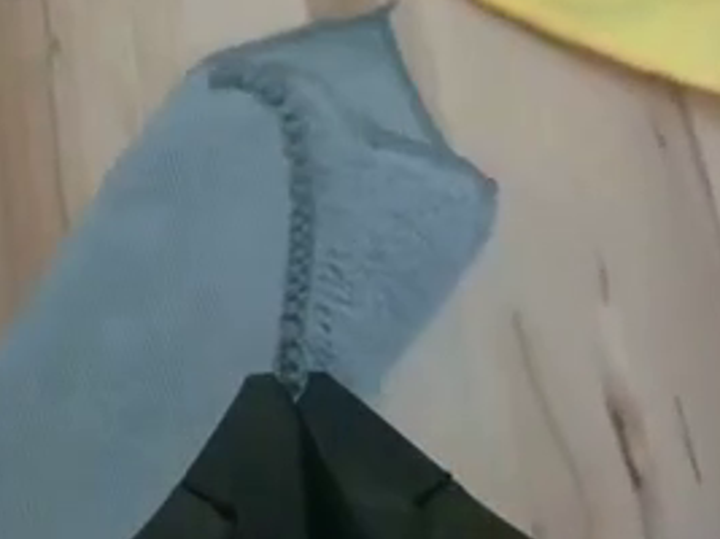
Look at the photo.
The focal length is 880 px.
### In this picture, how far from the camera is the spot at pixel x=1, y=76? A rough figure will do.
approximately 12 in

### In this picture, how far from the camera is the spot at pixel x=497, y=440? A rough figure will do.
approximately 12 in

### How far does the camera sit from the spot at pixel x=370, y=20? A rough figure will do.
approximately 13 in

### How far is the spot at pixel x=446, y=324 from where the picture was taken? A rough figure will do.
approximately 12 in

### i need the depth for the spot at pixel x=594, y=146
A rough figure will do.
approximately 13 in

